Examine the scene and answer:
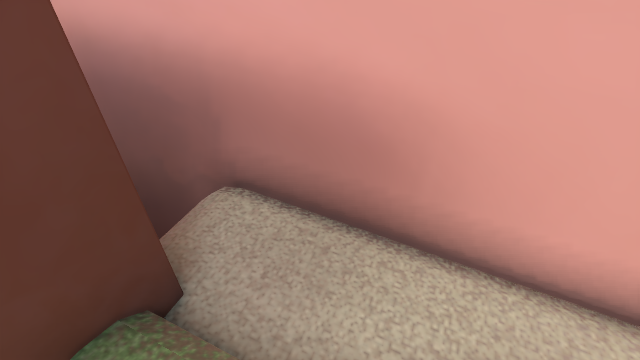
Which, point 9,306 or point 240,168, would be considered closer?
point 9,306

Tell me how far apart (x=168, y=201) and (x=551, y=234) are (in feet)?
1.39

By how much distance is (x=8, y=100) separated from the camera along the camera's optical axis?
10.2 centimetres

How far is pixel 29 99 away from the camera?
0.11 meters

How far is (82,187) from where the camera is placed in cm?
13.3

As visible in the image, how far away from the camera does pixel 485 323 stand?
0.21m

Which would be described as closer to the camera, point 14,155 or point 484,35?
point 14,155

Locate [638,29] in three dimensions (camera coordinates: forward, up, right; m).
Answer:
(0.145, 0.069, 0.147)

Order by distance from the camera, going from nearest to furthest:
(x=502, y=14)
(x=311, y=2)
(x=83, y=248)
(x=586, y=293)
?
(x=83, y=248) < (x=502, y=14) < (x=311, y=2) < (x=586, y=293)

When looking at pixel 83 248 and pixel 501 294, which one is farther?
pixel 501 294

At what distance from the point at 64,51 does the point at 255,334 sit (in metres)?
0.18

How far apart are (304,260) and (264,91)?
13.9cm

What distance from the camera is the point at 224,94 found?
0.899 ft

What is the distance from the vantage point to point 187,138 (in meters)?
0.33

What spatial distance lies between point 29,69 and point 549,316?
310 mm

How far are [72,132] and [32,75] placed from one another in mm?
24

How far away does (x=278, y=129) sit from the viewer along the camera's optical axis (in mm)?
272

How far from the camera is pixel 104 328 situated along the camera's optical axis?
166 millimetres

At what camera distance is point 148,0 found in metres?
0.25

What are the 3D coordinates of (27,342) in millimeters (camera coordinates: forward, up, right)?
(131, -67, -121)

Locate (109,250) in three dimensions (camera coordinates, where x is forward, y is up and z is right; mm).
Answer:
(155, -35, -103)

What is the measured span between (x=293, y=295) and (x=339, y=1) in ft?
0.64

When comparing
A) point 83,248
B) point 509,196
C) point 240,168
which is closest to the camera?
point 83,248
